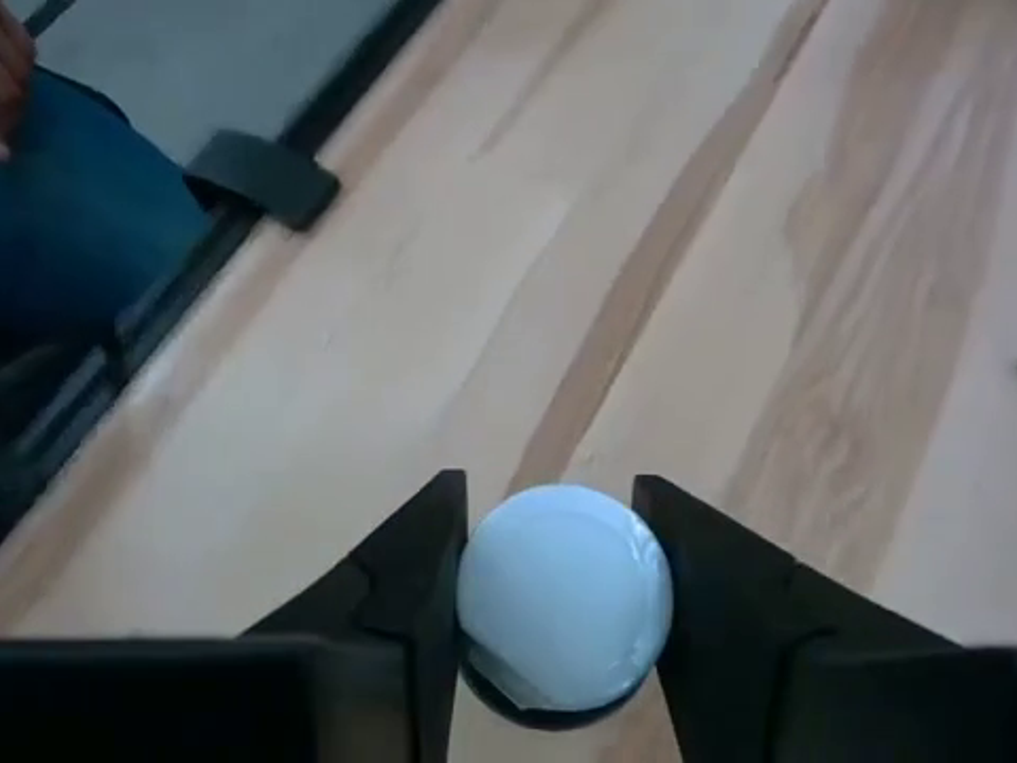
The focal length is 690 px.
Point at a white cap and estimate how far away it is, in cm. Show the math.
Pixel: (564, 573)
Edge pixels: (564, 486), (564, 711)
Span in pixels = 711 - 486 = 225 px
Actual span ≈ 2.7 cm
Distance from the camera = focal length · actual span / span in pixels = 690 · 2.7 / 225 = 8.3 cm
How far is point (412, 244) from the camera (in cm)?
25.0
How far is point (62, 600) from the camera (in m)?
0.21
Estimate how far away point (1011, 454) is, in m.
0.20
